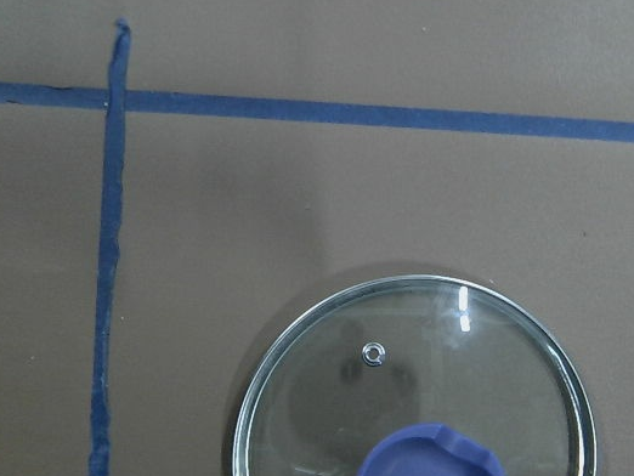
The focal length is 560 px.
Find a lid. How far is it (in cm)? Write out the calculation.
Pixel: (395, 353)
Endpoints: (243, 403), (587, 403)
Apparent span = 587 - 243 = 344 px
Physical span ≈ 16.6 cm
Depth = focal length * physical span / apparent span = 560 * 16.6 / 344 = 27.0 cm
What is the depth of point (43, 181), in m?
0.264
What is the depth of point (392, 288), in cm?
27.3
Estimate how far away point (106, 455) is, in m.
0.265
